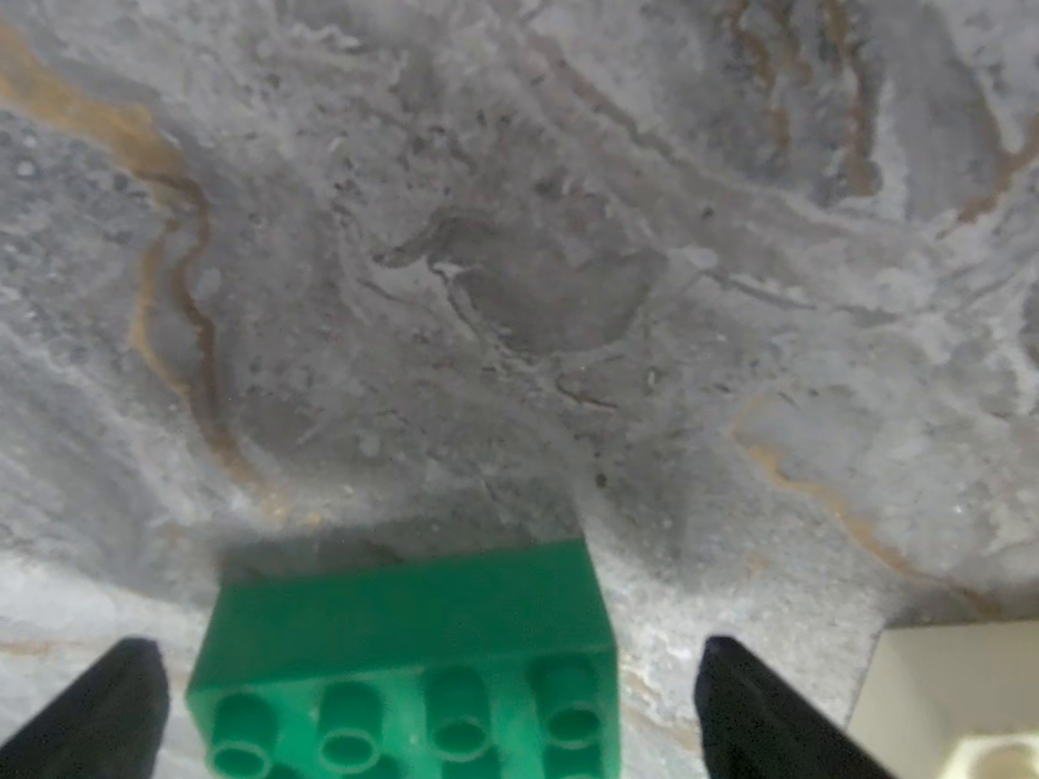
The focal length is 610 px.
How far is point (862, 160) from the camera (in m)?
0.077
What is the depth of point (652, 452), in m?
0.096
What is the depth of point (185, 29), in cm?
7.0
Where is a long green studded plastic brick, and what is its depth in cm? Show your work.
Pixel: (403, 608)
Opposite edges: (192, 713), (618, 669)
Size in pixels = sqrt((618 - 192)^2 + (713 - 669)^2) = 428 px
Real size ≈ 6.4 cm
Depth = focal length * real size / size in pixels = 610 * 6.4 / 428 = 9.1 cm
